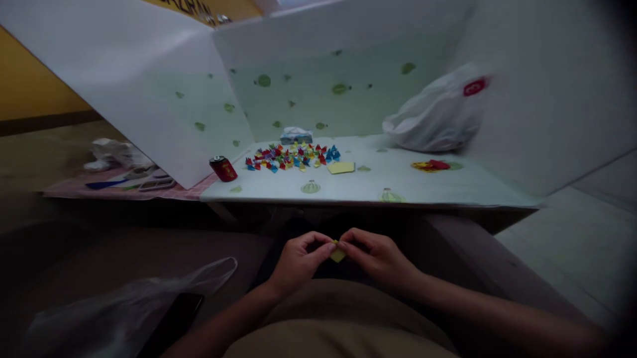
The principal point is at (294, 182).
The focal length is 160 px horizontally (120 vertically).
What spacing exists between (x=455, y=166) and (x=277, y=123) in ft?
2.649

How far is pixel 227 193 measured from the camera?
526 mm

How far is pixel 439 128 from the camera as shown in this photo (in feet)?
1.731

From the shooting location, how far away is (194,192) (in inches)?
22.11

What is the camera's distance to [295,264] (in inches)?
8.82

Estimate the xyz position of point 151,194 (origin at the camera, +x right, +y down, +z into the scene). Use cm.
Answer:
(-55.3, 6.4, 59.9)

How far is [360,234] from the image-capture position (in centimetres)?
23.5

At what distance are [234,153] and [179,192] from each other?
360 mm

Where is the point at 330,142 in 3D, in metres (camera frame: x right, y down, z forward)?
(0.185, -0.270, 0.786)

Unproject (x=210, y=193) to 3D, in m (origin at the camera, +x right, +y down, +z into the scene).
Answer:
(-0.291, 0.051, 0.538)

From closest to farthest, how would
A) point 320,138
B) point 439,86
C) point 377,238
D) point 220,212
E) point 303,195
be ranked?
1. point 377,238
2. point 303,195
3. point 439,86
4. point 220,212
5. point 320,138

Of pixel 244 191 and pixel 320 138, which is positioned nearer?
pixel 244 191

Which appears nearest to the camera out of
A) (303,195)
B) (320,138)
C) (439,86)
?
(303,195)

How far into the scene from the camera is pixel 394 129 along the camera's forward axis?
603 mm

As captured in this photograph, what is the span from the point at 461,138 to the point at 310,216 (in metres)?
0.905

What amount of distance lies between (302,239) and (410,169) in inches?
18.64

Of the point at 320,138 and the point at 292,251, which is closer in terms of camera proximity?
the point at 292,251

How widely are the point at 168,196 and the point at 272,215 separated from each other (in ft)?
2.588

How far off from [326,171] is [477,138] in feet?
1.598

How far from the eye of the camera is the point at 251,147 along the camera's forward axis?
90.0cm

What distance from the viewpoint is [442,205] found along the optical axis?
0.361m

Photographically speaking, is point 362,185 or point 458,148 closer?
point 362,185

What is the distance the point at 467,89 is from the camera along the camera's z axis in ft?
1.560
